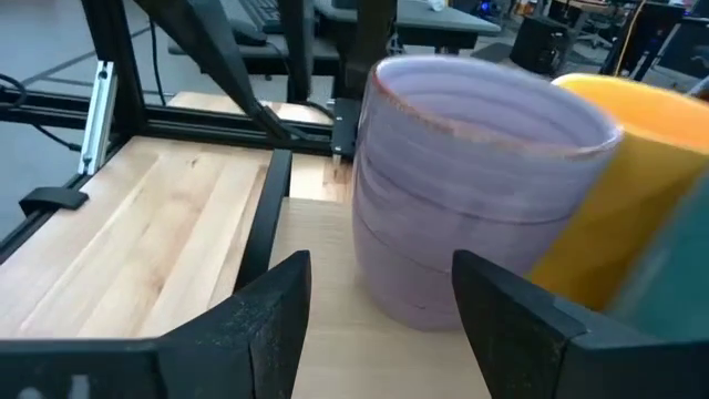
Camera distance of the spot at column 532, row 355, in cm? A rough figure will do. 7 cm or so.
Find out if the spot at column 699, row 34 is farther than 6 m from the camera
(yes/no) No
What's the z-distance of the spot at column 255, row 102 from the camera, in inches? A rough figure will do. Its depth is about 7 in.
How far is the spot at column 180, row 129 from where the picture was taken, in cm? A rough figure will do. 56 cm or so.
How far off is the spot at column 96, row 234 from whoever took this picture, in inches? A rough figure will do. Estimated at 15 in.
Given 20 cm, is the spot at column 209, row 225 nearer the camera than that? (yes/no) No
